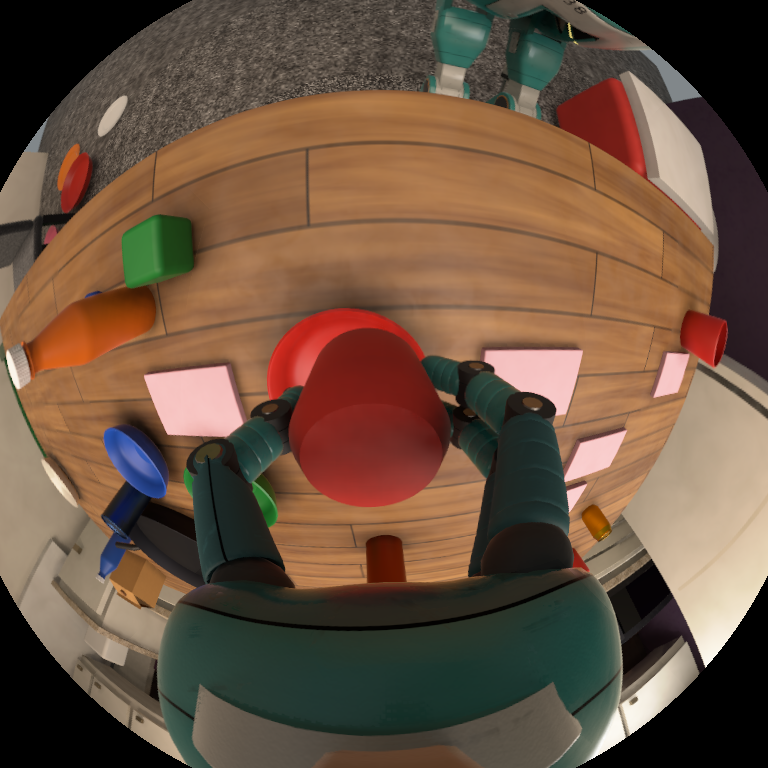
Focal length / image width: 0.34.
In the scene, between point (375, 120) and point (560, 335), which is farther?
point (560, 335)

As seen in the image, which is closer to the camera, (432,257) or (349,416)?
(349,416)

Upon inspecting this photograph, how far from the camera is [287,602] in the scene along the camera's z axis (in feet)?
0.089

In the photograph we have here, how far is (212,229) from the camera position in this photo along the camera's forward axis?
178 millimetres

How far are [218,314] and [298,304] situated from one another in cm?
8.8

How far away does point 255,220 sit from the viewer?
0.181 meters

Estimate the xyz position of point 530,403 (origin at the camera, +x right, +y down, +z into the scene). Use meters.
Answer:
(0.047, 0.006, 0.074)

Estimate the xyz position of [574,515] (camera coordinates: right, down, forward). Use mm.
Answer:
(453, 313, 441)

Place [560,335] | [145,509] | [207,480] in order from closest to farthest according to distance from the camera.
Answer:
[207,480] → [560,335] → [145,509]

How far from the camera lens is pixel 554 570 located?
27 mm

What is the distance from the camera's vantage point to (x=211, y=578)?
0.121 ft

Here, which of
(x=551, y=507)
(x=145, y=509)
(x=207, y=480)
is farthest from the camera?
(x=145, y=509)

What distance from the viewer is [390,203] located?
0.185 meters

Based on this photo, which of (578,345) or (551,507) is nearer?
(551,507)

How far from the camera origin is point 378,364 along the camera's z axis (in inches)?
3.26

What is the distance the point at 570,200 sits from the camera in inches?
6.97

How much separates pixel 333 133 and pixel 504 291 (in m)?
0.223

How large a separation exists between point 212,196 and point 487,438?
0.296 m

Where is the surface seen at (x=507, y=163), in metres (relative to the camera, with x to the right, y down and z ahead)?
(0.119, -0.213, 0.165)

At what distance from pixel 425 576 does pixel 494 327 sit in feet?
1.862

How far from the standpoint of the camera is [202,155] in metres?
0.138

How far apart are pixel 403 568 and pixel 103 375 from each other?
564 mm

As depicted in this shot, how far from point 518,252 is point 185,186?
0.345 m
